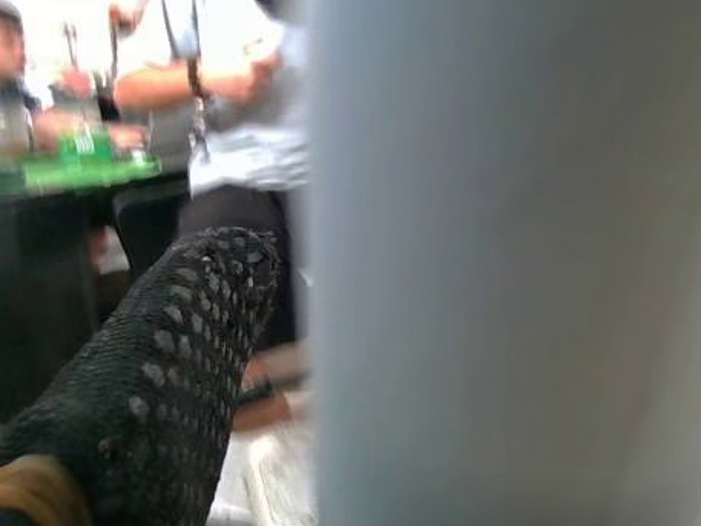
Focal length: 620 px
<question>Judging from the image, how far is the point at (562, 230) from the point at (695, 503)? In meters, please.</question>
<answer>0.038 meters or so.</answer>
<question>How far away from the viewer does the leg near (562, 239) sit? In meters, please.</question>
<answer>The leg near (562, 239) sits about 0.048 meters away.</answer>
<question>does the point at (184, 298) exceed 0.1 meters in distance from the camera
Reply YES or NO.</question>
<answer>NO</answer>
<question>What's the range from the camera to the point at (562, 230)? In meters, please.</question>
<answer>I'd say 0.048 meters.</answer>
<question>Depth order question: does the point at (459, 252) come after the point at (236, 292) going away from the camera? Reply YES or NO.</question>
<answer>NO</answer>
